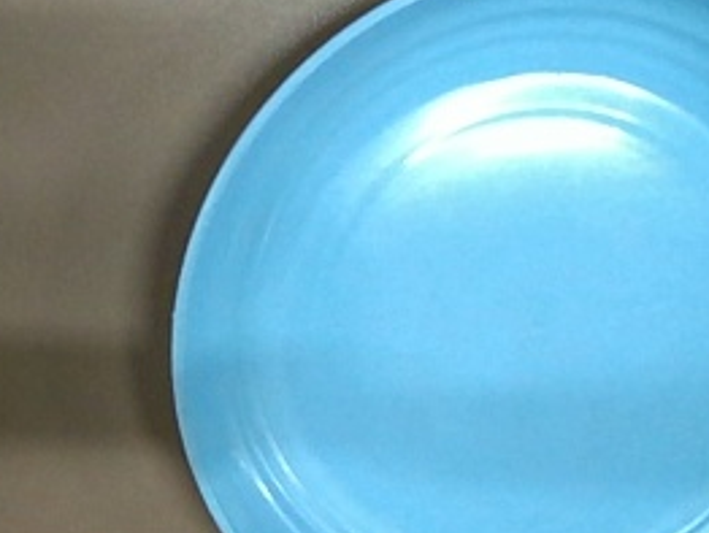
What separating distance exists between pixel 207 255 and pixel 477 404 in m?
0.09

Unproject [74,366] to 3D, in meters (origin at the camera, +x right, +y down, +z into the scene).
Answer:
(-0.077, 0.028, 0.280)

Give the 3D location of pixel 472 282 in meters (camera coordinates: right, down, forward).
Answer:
(0.030, 0.004, 0.288)

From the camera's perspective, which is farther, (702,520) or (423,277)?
(702,520)

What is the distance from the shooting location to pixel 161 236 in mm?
275

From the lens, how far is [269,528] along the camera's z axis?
0.28m

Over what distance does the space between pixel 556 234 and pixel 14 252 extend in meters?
0.14

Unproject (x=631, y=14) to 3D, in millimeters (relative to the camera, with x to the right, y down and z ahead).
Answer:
(67, -62, 272)

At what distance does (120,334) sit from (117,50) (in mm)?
76

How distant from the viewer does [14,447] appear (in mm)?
282

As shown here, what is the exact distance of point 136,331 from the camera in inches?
11.03

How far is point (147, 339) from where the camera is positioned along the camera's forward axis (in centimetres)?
28.1

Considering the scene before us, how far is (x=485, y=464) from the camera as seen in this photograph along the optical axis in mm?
300

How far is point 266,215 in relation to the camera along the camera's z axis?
0.876ft

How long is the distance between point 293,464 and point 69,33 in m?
0.13

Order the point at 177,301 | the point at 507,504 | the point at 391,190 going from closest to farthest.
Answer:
the point at 177,301
the point at 391,190
the point at 507,504

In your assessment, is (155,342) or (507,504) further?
(507,504)

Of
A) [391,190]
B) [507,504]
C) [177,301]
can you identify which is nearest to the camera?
[177,301]

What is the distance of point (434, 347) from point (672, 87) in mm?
90

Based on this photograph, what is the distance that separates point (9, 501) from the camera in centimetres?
28.6

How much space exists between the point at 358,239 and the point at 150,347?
0.06 meters

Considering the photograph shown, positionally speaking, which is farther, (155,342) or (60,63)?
(155,342)

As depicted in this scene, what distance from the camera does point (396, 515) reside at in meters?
0.30
